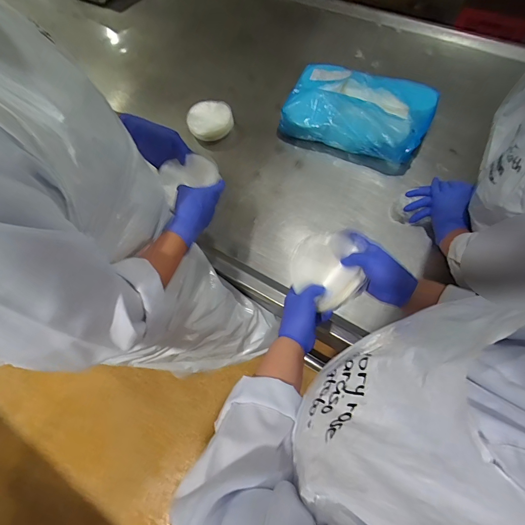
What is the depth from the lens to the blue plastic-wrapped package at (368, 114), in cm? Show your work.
Opposite edges: (289, 95), (429, 128)
Real span across the line of sight ≈ 39.1 cm
Span in pixels = √((429 − 289)² + (128 − 95)²) = 144 px
Focal length ≈ 330 px
Distance = focal length × real span / span in pixels = 330 × 39.1 / 144 = 89.6 cm
